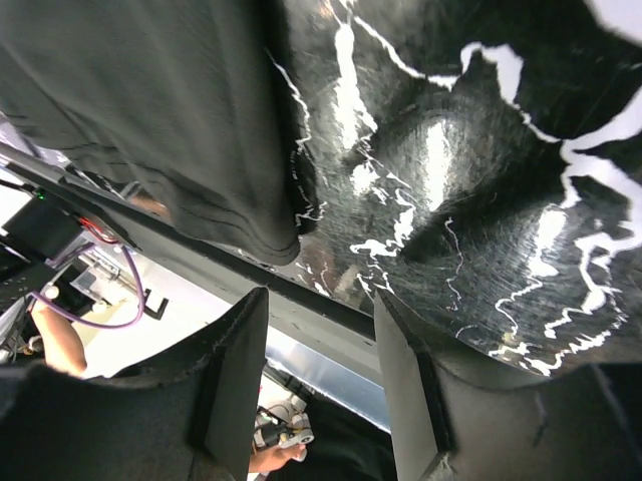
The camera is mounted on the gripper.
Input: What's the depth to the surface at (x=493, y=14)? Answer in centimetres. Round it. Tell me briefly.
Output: About 6 centimeters.
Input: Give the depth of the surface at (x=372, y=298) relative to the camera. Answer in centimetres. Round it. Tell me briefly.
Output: About 19 centimeters.
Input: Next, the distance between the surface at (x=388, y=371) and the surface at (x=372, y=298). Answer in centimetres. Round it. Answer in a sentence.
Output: That's roughly 8 centimeters.
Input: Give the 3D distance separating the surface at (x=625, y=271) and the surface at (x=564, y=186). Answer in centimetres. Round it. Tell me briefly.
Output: About 3 centimeters, straight-line.
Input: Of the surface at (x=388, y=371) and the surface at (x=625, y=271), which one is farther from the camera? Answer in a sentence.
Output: I'd go with the surface at (x=388, y=371).
